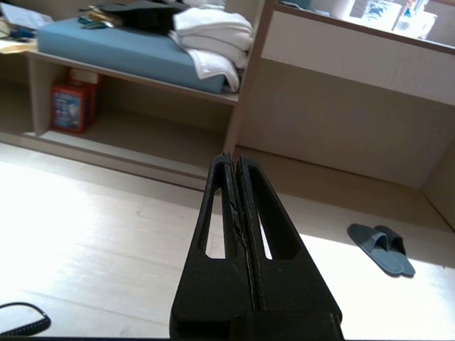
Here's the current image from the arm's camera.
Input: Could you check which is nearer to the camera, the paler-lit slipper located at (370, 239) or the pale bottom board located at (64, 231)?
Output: the pale bottom board
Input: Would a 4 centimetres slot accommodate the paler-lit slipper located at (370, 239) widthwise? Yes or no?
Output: no
